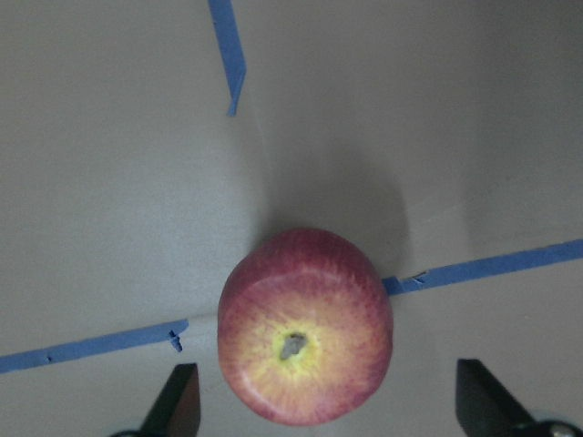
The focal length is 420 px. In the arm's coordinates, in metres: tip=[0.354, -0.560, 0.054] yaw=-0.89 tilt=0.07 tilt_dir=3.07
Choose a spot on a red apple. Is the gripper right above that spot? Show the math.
Red apple: pixel (306, 328)
Where the gripper would land: (324, 370)
Error right in the image ≈ -0.006 m
Error up in the image ≈ 0.020 m
Image right, in the arm's axes = (cos(yaw), sin(yaw)) = (cos(-0.89), sin(-0.89)) = (0.629, -0.777)
Image up, in the arm's axes = (-sin(yaw), cos(yaw)) = (0.777, 0.629)
Move = error right · image right + error up · image up = -0.006 · (0.629, -0.777) + 0.020 · (0.777, 0.629) = (0.012, 0.017) m
Target = tip + move = (0.354, -0.560) + (0.012, 0.017) = (0.366, -0.543) m
Distance to move = √(0.012² + 0.017²) = 0.021 m
Lined up (within 0.02 m)? 0.021 ≥ 0.02, so no
